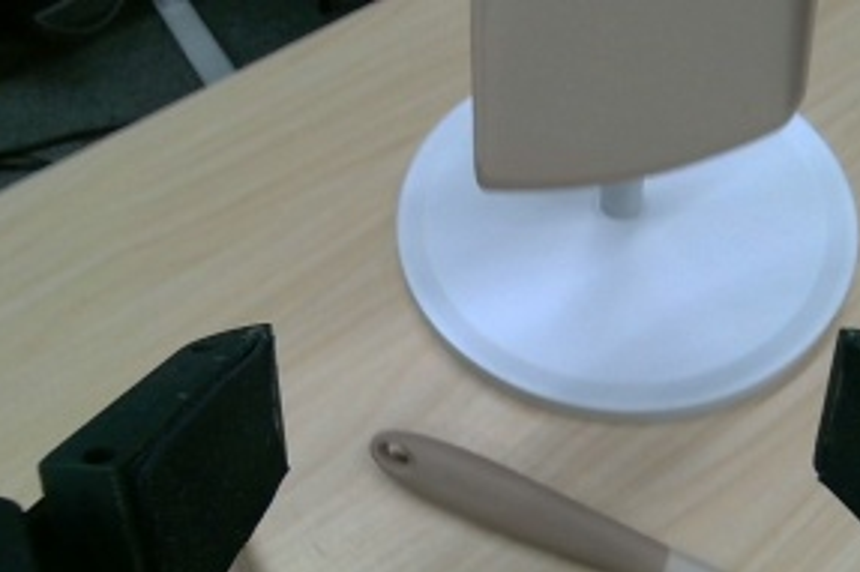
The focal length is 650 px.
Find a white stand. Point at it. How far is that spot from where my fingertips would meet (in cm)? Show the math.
Where the fingertips would meet: at (564, 396), depth ≈ 11.2 cm
White stand: at (636, 315), depth ≈ 27.5 cm
Forward = object depth - fingertip depth = 27.5 - 11.2 = 16.3 cm
Right of the fingertips ≈ 4.6 cm
Down from the fingertips ≈ -2.4 cm
Distance = √(forward² + right² + down²) = √(16.3² + 4.6² + (-2.4)²) = 17.1 cm
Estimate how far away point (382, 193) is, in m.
0.329
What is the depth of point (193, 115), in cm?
36.7
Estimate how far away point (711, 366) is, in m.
0.261
